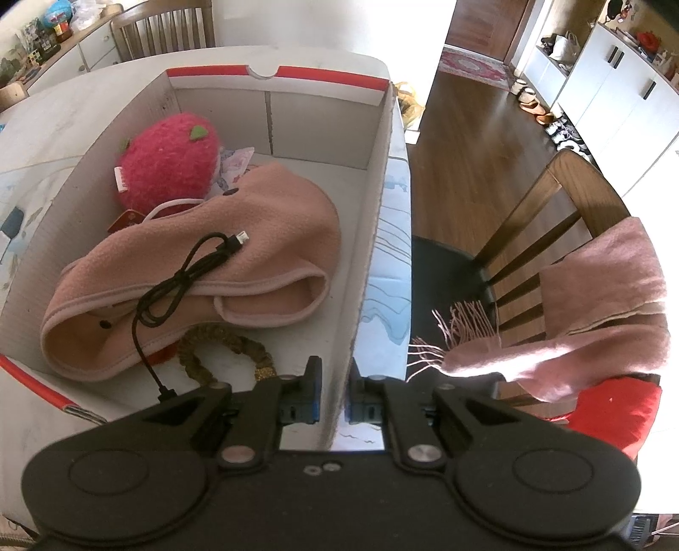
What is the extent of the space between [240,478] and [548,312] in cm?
49.1

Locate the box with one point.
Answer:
(374, 221)

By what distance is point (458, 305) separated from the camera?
578mm

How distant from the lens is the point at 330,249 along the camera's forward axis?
0.231 metres

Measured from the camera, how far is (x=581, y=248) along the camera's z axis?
1.103ft

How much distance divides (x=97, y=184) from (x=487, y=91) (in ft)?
8.041

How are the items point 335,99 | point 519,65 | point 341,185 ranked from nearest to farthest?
point 335,99
point 341,185
point 519,65

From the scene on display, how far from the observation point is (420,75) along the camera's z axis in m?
1.026

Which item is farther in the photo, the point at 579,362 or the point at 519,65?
the point at 519,65

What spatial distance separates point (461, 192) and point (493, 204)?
0.165 metres

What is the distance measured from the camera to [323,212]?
0.229m

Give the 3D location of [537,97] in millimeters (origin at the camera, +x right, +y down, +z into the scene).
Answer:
(1560, -1477, 1715)

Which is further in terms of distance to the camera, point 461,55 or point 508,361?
point 461,55

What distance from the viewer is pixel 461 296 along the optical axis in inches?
23.14

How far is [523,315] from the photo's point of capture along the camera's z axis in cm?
50.5

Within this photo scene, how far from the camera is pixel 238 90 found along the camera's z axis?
225 millimetres

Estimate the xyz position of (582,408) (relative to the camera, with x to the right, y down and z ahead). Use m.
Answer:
(0.275, 0.133, 0.251)

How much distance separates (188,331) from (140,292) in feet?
0.137
